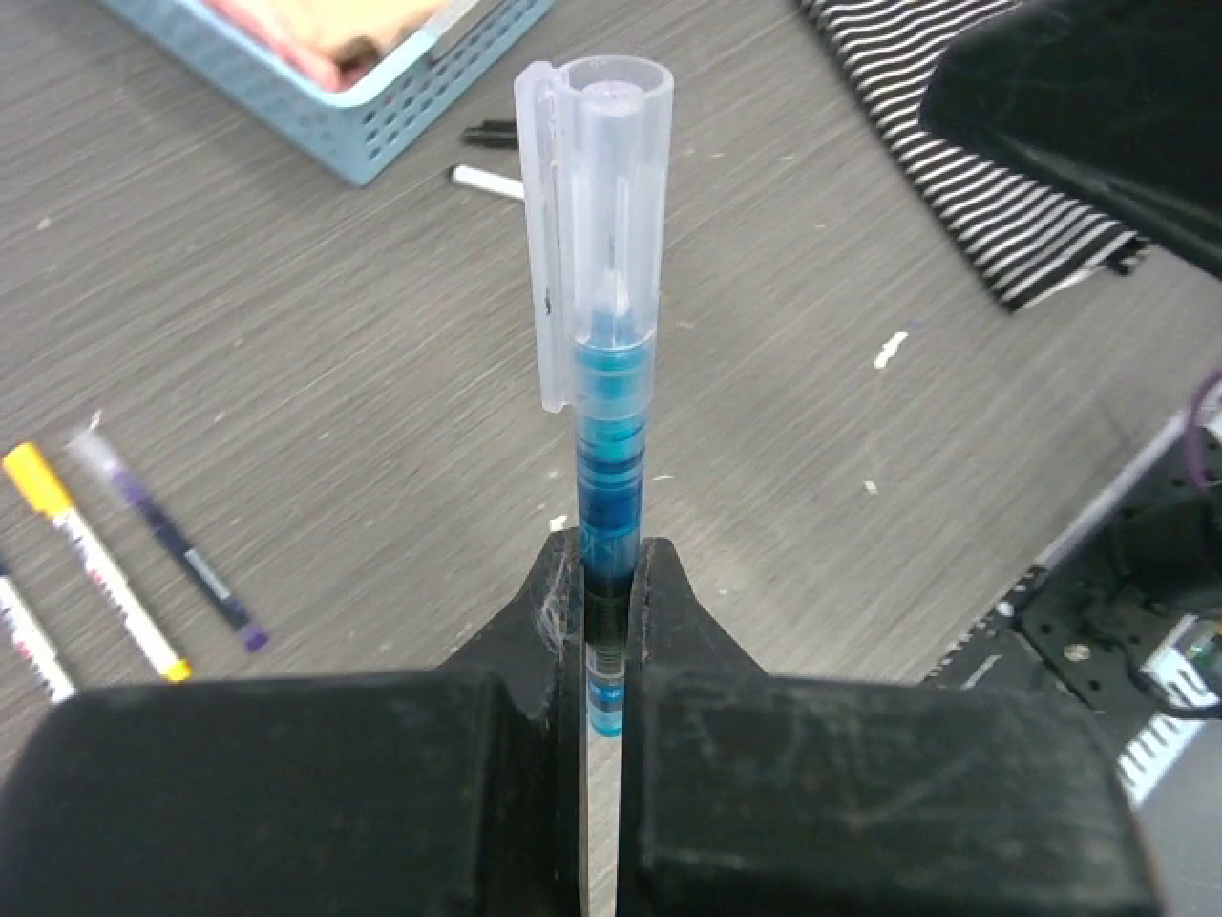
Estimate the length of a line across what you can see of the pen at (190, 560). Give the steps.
Real size ~ 14.2 cm
Endpoints: (78, 434), (265, 644)
Size in the image = sqrt((265 - 78)**2 + (644 - 434)**2) = 281 px
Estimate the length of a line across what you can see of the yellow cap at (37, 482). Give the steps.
Real size ~ 3.9 cm
Endpoints: (15, 450), (59, 515)
Size in the image = sqrt((59 - 15)**2 + (515 - 450)**2) = 78 px
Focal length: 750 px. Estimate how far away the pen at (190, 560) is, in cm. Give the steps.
Distance from the camera = focal length * real size / size in the image = 750 * 14.2 / 281 = 37.9 cm
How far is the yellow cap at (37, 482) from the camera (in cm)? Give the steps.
Distance from the camera = focal length * real size / size in the image = 750 * 3.9 / 78 = 37.5 cm
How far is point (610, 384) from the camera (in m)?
0.10
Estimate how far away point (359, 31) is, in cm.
37.4
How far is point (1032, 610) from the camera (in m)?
0.42
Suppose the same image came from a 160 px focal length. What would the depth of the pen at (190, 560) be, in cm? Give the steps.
Distance from the camera = focal length * real size / size in the image = 160 * 14.2 / 281 = 8.1 cm
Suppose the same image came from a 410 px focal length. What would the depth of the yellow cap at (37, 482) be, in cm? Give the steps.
Distance from the camera = focal length * real size / size in the image = 410 * 3.9 / 78 = 20.5 cm
